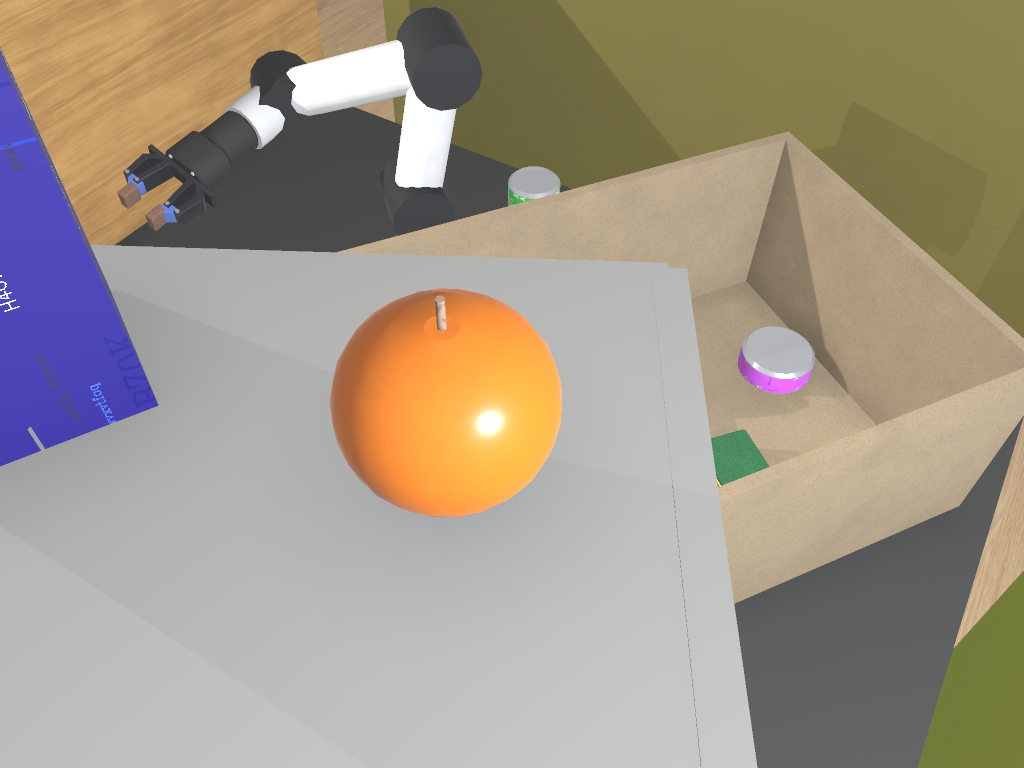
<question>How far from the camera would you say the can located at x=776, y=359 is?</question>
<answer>About 40.5 in</answer>
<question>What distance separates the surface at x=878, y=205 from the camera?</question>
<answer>About 50.1 in</answer>
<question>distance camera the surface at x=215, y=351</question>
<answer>About 12.0 in</answer>
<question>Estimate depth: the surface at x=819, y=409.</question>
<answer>About 40.4 in</answer>
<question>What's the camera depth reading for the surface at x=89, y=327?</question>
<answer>About 10.0 in</answer>
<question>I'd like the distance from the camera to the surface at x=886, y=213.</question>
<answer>About 50.1 in</answer>
